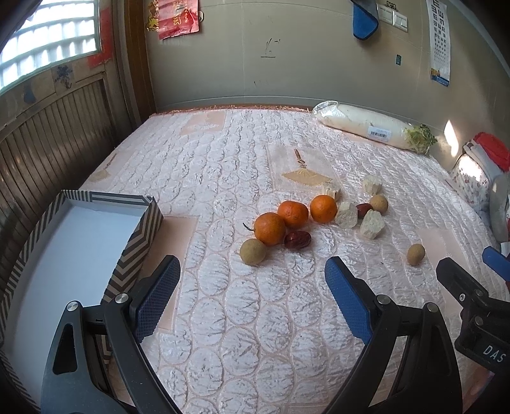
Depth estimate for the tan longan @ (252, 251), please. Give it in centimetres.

Estimated at 17.5 cm.

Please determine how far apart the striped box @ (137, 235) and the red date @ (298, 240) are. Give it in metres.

About 0.159 m apart.

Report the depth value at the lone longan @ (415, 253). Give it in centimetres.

Roughly 16.4 cm from the viewpoint.

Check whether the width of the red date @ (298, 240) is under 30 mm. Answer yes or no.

yes

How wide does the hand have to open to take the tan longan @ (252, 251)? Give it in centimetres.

Around 2.5 cm, I'd say.

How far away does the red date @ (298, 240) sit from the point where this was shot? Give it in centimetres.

The red date @ (298, 240) sits about 18.6 cm away.

